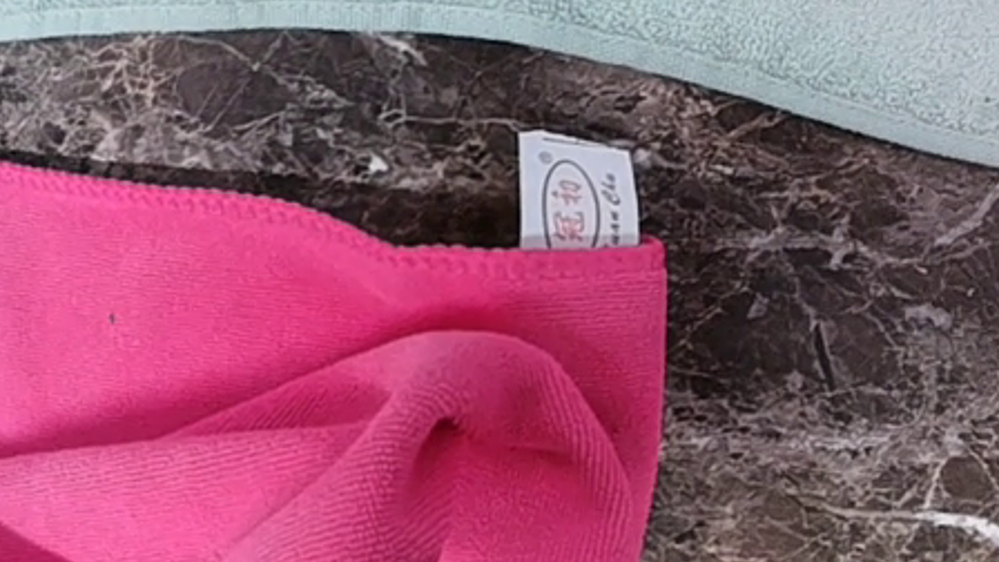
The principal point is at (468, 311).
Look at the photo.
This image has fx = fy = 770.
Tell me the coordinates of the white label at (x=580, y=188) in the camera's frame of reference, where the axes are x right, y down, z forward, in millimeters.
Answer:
24, -26, 162
